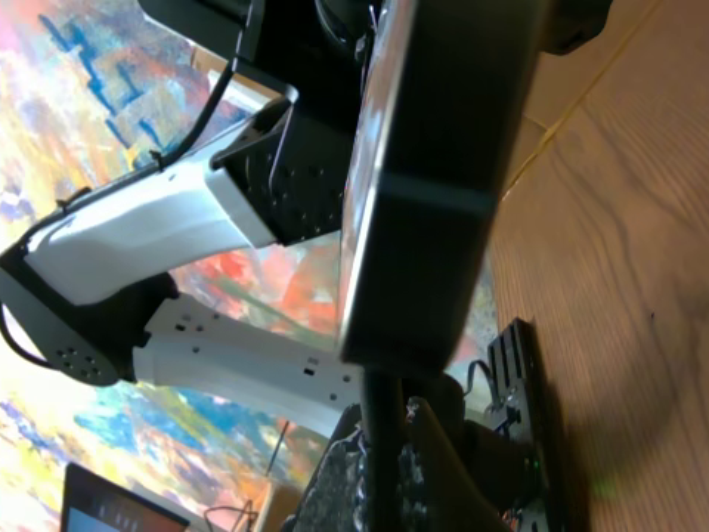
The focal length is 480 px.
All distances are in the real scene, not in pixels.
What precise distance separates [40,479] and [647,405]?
1.983 m

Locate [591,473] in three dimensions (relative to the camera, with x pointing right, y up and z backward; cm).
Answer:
(19.2, -16.8, -37.7)

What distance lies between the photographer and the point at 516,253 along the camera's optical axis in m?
0.717

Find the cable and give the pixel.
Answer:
(380, 429)

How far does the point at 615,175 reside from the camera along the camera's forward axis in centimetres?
55.8

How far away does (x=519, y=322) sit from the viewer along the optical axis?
0.574 meters

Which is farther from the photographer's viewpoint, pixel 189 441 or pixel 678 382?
pixel 189 441

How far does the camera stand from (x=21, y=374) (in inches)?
55.20

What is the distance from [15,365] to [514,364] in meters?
1.435

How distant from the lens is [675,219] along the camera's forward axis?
1.401 feet

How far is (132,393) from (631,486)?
136.3 centimetres

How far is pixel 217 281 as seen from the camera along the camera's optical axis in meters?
1.129

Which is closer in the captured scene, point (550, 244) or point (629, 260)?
point (629, 260)

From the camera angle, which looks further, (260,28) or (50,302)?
(50,302)

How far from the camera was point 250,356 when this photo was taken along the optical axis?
369mm

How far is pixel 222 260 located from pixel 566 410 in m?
0.832

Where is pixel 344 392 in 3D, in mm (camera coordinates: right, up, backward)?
(-7, -97, -369)

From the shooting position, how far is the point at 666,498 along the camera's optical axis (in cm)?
30.7
